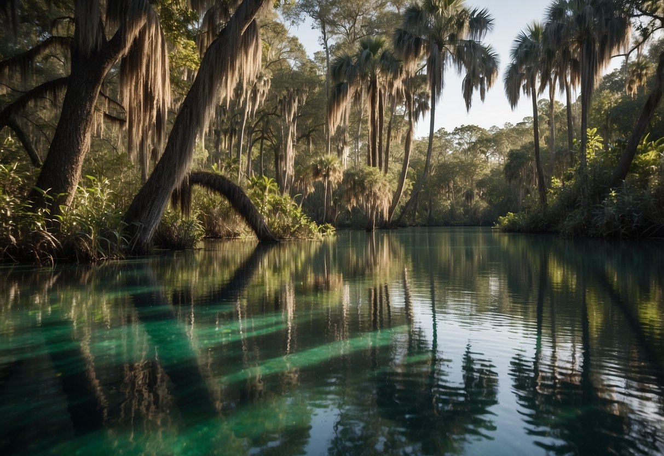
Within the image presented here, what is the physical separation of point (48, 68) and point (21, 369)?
60.8 ft

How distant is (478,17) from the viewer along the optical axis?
93.3ft

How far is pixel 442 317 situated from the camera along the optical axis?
463 centimetres

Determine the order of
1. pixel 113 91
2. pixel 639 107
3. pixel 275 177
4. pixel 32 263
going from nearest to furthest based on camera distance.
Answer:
1. pixel 32 263
2. pixel 113 91
3. pixel 639 107
4. pixel 275 177

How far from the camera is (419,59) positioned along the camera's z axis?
97.8 feet

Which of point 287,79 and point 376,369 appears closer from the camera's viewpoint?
point 376,369

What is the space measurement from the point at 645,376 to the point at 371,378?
166cm

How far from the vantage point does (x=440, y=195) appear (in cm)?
6494

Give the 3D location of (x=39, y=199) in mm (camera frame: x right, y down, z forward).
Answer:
(-6324, -610, 10070)

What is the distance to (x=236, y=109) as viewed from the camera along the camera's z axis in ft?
119

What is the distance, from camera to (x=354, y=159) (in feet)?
178

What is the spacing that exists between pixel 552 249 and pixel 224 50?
36.0 feet

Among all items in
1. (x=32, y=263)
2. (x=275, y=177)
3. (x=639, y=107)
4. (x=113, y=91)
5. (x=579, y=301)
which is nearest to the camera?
(x=579, y=301)

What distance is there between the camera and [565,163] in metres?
39.9

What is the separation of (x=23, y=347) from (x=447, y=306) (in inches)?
158

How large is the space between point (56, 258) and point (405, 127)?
1616 inches

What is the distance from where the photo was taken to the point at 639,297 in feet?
18.1

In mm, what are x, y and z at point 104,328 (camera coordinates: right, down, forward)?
(-2075, 915, 4242)

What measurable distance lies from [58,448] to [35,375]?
1.18 meters

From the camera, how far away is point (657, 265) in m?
8.83

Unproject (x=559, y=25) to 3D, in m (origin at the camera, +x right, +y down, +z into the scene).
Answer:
(11.04, -9.83, 22.62)

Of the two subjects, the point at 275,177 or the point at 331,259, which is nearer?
the point at 331,259

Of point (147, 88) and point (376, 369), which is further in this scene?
point (147, 88)
